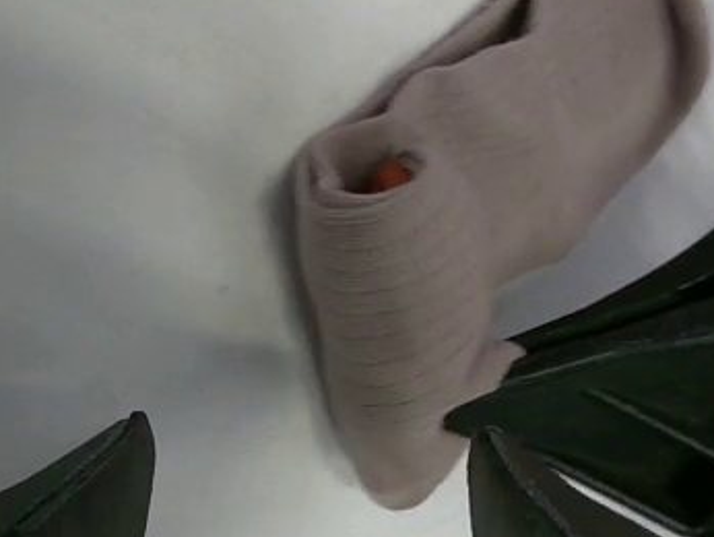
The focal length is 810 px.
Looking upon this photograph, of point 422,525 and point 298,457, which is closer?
point 298,457

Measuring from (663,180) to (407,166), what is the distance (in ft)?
0.48

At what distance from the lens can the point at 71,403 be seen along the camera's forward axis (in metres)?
0.16

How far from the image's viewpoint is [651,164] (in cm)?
29.0

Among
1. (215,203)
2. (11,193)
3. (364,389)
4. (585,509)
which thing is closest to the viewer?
(585,509)

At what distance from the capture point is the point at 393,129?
0.635ft

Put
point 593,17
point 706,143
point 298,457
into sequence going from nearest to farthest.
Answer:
1. point 298,457
2. point 593,17
3. point 706,143

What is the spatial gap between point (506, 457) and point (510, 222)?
0.12 meters

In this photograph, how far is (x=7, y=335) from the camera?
0.15 metres

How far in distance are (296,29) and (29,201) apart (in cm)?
6.4

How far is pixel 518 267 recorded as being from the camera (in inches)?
9.65

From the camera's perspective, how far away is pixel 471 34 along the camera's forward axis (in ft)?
0.67

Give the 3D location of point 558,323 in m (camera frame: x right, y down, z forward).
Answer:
(0.052, 0.015, 0.211)

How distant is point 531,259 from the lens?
0.807ft

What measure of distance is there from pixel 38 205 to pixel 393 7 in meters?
0.09

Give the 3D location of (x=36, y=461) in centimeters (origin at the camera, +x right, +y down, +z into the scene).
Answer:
(-6.6, 3.9, 16.0)

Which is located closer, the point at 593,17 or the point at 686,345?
the point at 686,345

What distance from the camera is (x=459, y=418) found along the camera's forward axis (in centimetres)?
20.2

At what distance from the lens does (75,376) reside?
0.526 ft

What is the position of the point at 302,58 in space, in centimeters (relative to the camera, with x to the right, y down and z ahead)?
(-1.1, -4.3, 17.3)

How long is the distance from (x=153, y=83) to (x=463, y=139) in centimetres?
8.9

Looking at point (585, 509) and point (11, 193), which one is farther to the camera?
point (11, 193)

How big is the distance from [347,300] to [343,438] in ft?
0.16
